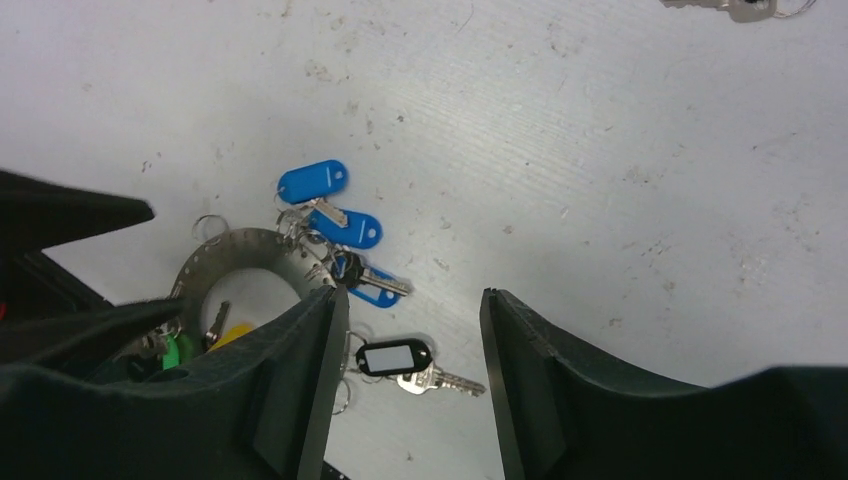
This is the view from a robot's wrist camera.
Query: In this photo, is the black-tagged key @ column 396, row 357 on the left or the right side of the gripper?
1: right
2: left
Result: 2
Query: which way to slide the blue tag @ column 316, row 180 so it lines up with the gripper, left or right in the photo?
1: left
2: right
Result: 2
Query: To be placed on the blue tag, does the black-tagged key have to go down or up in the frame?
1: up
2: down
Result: 1
